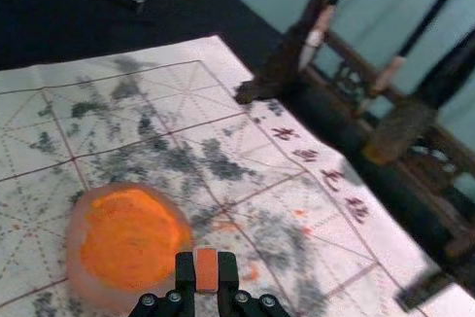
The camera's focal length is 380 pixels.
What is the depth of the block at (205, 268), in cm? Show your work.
Actual span ≈ 1.7 cm
Edge pixels: (205, 247), (205, 293)
Span in pixels = 293 - 247 = 46 px
Depth = focal length × actual span / span in pixels = 380 × 1.7 / 46 = 14.0 cm
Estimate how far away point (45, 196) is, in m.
0.31
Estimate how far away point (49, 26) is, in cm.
46.0
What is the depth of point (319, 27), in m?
0.36
